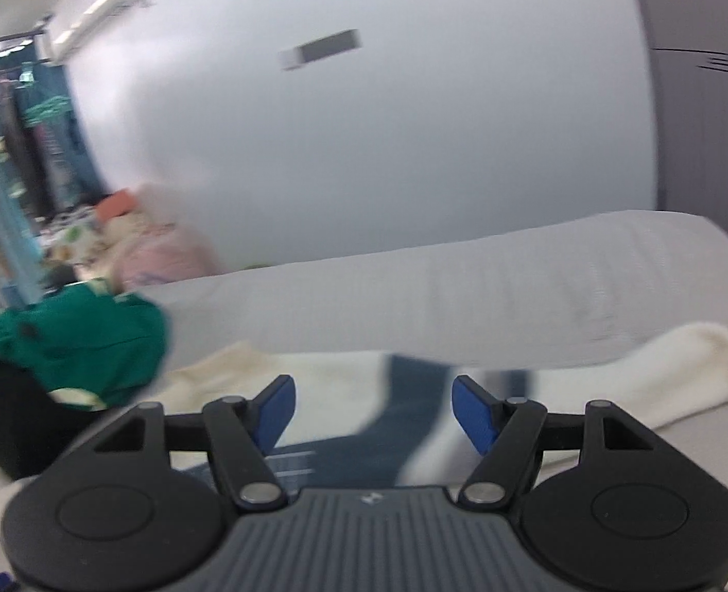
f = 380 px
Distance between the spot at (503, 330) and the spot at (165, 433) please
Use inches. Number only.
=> 18.4
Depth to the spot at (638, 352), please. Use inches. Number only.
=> 13.7
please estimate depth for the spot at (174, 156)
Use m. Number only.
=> 1.779
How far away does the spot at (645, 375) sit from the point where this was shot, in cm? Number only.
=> 32.7
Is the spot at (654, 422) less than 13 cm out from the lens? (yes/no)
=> No
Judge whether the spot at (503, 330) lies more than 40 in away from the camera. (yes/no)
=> No
